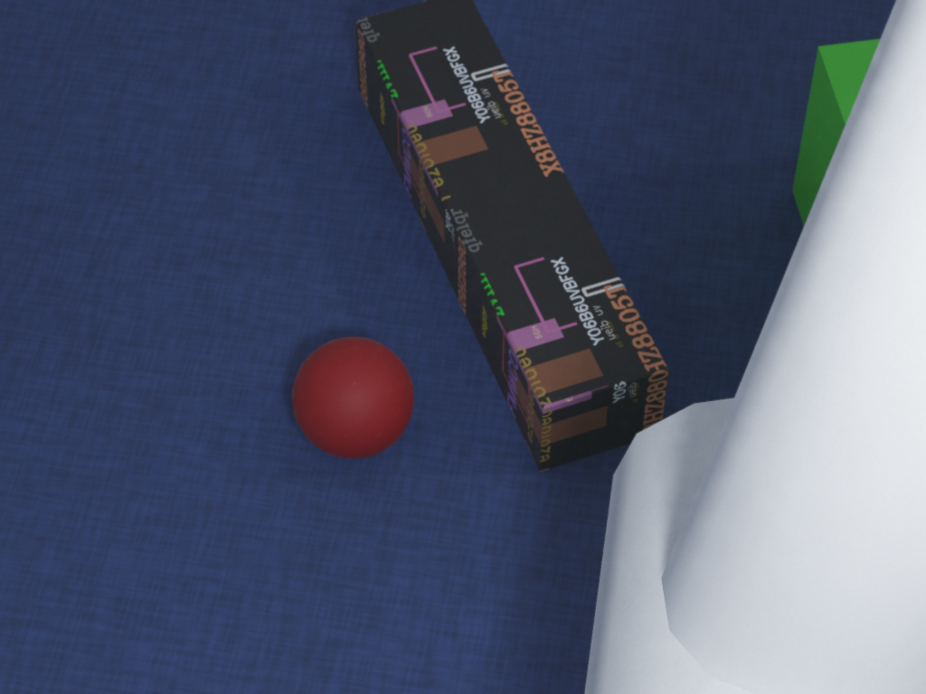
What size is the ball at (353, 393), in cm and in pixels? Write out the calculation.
Physical size ≈ 3.9 cm
Edges: (353, 337), (353, 458)
Size in the image = 458 - 337 = 121 px
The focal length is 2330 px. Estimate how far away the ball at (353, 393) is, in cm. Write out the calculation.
Distance = focal length · physical size / size in the image = 2330 · 3.9 / 121 = 75.1 cm
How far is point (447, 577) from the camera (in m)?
0.743
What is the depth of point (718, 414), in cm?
53.8
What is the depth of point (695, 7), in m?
0.891
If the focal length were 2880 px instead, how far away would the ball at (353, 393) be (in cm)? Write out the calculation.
Distance = focal length · physical size / size in the image = 2880 · 3.9 / 121 = 92.8 cm
